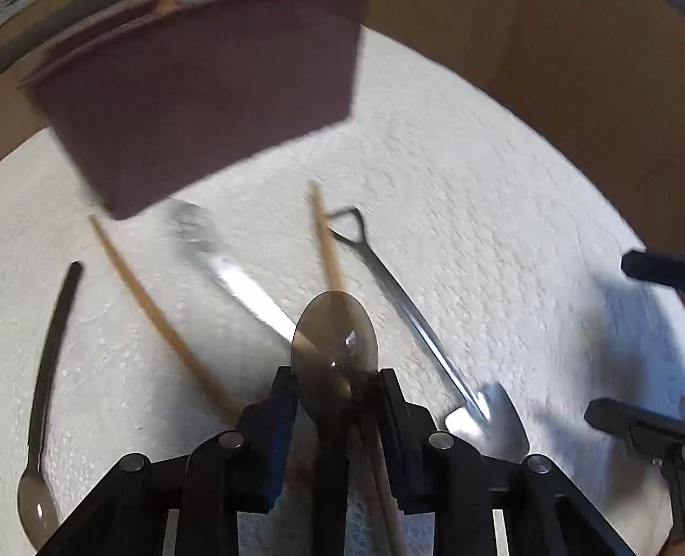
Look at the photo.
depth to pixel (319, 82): 16.5 cm
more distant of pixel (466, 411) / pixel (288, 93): pixel (288, 93)
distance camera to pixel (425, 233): 16.3 cm
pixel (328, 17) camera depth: 13.1 cm
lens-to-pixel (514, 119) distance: 22.8 cm
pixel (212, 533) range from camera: 4.6 cm
